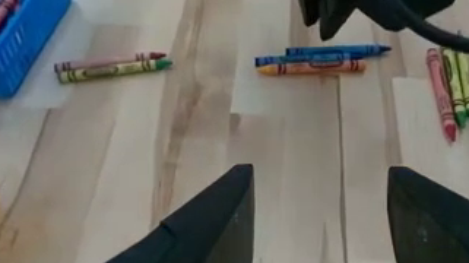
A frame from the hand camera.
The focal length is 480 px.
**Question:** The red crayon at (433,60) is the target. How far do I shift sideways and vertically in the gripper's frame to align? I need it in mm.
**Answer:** 119mm to the right / 48mm down

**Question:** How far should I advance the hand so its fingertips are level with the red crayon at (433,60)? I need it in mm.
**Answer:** 297mm

